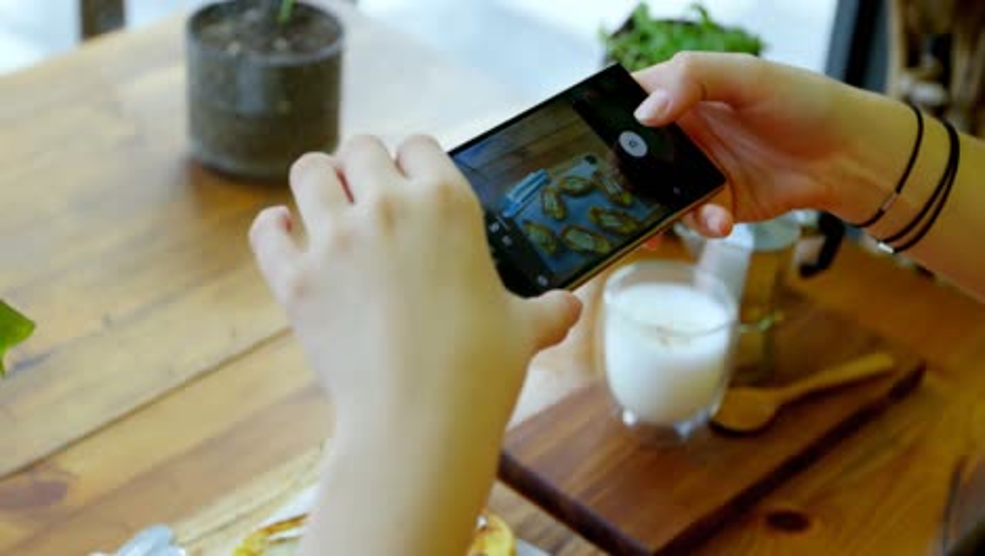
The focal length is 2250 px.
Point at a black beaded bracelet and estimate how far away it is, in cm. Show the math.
Pixel: (946, 186)
Endpoints: (901, 251), (956, 131)
Size in pixels = sqrt((956 - 901)^2 + (251 - 131)^2) = 132 px
True size: about 7.1 cm
Depth = focal length * true size / size in pixels = 2250 * 7.1 / 132 = 121.0 cm
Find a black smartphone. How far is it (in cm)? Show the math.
Pixel: (579, 182)
Endpoints: (487, 224), (687, 137)
Size in pixels = sqrt((687 - 487)^2 + (224 - 137)^2) = 218 px
True size: about 11.1 cm
Depth = focal length * true size / size in pixels = 2250 * 11.1 / 218 = 114.6 cm
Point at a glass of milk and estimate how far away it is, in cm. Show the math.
Pixel: (666, 344)
Endpoints: (664, 262), (672, 439)
Size in pixels = sqrt((672 - 664)^2 + (439 - 262)^2) = 177 px
True size: about 9.9 cm
Depth = focal length * true size / size in pixels = 2250 * 9.9 / 177 = 125.8 cm
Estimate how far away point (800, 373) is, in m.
1.33
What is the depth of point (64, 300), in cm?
133.0
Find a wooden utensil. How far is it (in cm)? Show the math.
Pixel: (777, 396)
Endpoints: (712, 422), (891, 356)
Size in pixels = sqrt((891 - 712)^2 + (422 - 356)^2) = 191 px
True size: about 10.9 cm
Depth = focal length * true size / size in pixels = 2250 * 10.9 / 191 = 128.4 cm
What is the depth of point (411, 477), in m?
0.94
